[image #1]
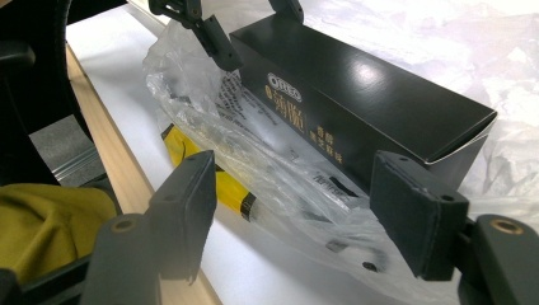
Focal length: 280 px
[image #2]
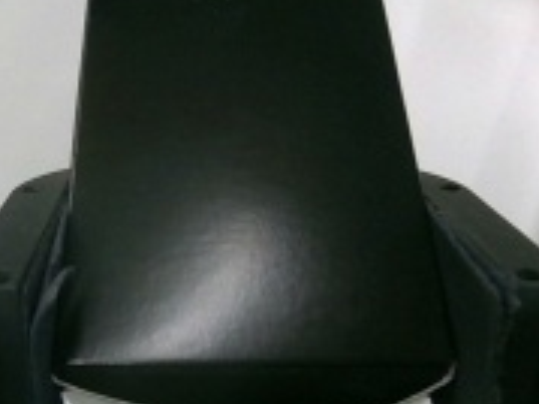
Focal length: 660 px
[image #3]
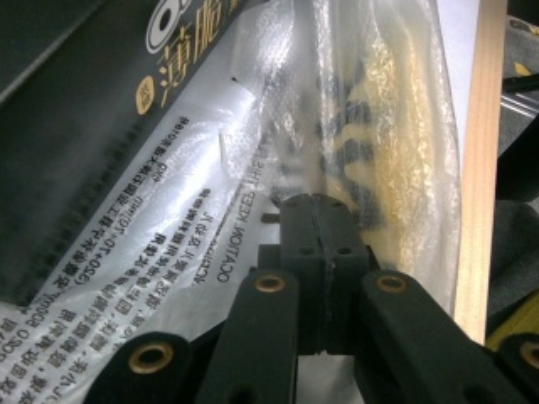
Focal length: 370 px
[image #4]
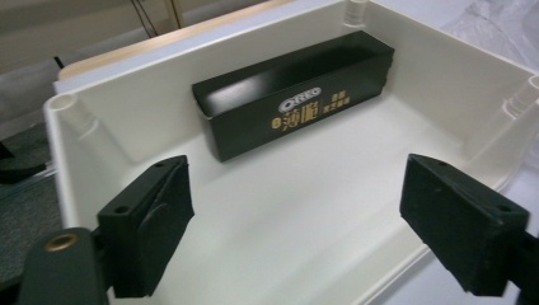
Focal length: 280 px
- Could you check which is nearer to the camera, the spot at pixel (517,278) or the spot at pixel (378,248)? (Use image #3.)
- the spot at pixel (378,248)
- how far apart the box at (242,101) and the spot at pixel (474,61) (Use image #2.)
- 126 millimetres
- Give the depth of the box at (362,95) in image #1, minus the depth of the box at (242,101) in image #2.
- 52 millimetres
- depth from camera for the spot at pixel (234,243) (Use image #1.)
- 172 millimetres
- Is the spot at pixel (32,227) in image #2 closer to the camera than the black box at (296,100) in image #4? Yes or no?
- yes
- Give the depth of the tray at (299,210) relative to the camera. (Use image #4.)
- 217 millimetres
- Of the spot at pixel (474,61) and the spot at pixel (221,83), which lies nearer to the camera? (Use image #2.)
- the spot at pixel (221,83)
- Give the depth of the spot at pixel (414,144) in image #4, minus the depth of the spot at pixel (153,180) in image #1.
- 42 millimetres
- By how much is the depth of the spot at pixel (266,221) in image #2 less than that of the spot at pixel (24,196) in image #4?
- 948 millimetres
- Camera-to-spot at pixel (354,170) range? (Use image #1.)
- 162 millimetres
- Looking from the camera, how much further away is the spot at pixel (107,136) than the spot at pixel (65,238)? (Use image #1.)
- 41 millimetres
